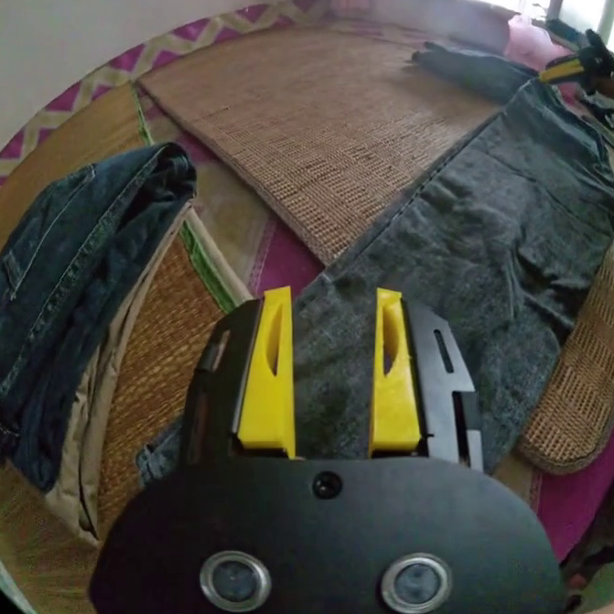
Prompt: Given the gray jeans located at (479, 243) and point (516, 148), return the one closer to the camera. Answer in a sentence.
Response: Of the gray jeans located at (479, 243) and point (516, 148), the shallower in depth is the gray jeans located at (479, 243).

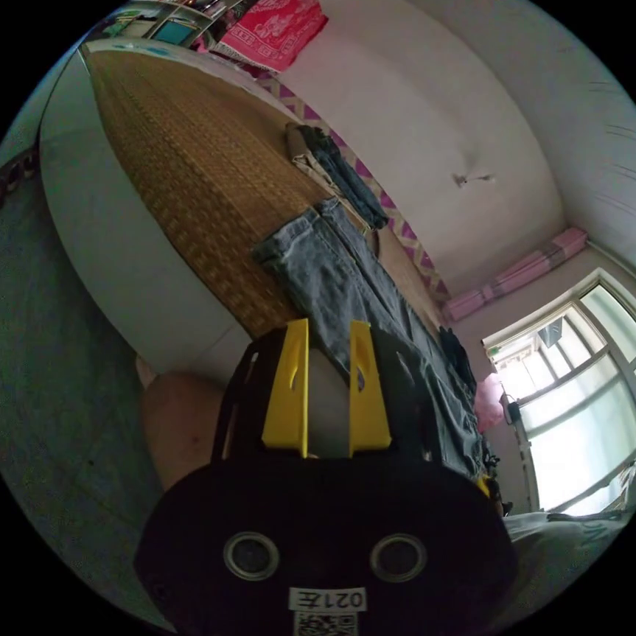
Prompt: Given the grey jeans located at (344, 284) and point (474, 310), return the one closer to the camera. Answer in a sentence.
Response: Of the grey jeans located at (344, 284) and point (474, 310), the shallower in depth is the grey jeans located at (344, 284).

